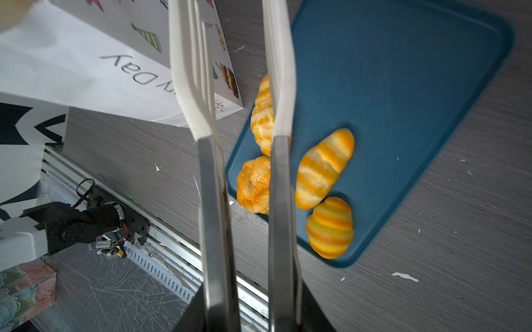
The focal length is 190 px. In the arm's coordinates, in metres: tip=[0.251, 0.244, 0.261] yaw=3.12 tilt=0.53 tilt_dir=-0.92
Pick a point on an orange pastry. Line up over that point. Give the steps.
Orange pastry: at (329, 223)
Spot straight below the gripper: (298, 194)
Error right in the image: about 0.047 m
Error up in the image: about -0.036 m
Image right, in the arm's axes = (cos(yaw), sin(yaw)) = (cos(3.12), sin(3.12)) = (-1.000, 0.022)
Image up, in the arm's axes = (-sin(yaw), cos(yaw)) = (-0.022, -1.000)
Move = error right * image right + error up * image up = 0.047 * (-1.000, 0.022) + (-0.036) * (-0.022, -1.000) = (-0.046, 0.037) m
New position = tip + move = (0.251, 0.244) + (-0.046, 0.037) = (0.205, 0.281) m
Distance to move = sqrt((-0.046)^2 + 0.037^2) = 0.059 m
Lined up before the move (within 0.02 m)? 0.059 >= 0.02, so no
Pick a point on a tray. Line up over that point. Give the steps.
Tray: at (398, 64)
Spot straight below the gripper: (298, 194)
Error right in the image: about 0.133 m
Error up in the image: about 0.178 m
Image right, in the arm's axes = (cos(yaw), sin(yaw)) = (cos(3.12), sin(3.12)) = (-1.000, 0.022)
Image up, in the arm's axes = (-sin(yaw), cos(yaw)) = (-0.022, -1.000)
Move = error right * image right + error up * image up = 0.133 * (-1.000, 0.022) + 0.178 * (-0.022, -1.000) = (-0.137, -0.175) m
New position = tip + move = (0.251, 0.244) + (-0.137, -0.175) = (0.114, 0.069) m
Distance to move = sqrt((-0.137)^2 + (-0.175)^2) = 0.222 m
Lined up before the move (within 0.02 m)? 0.222 >= 0.02, so no
